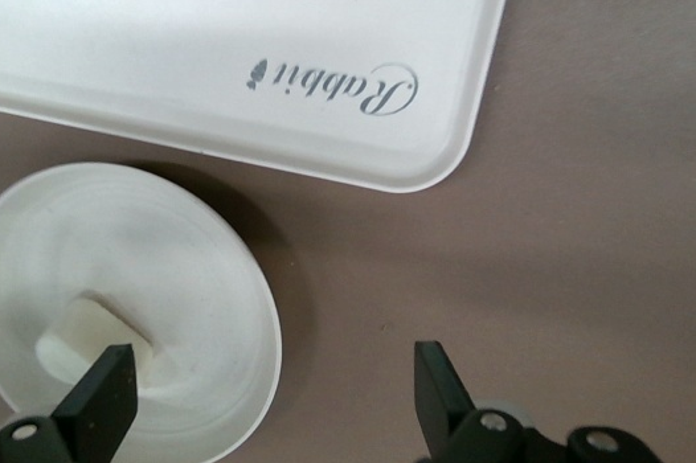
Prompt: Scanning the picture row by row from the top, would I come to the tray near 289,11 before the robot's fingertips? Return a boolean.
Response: true

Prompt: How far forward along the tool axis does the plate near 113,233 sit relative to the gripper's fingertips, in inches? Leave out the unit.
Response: 5.7

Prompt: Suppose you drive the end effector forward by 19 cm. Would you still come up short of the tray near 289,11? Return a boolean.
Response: false

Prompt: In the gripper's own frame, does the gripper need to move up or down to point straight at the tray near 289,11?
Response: up

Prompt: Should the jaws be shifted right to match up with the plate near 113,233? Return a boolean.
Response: false

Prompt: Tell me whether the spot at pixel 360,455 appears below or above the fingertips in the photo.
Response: below

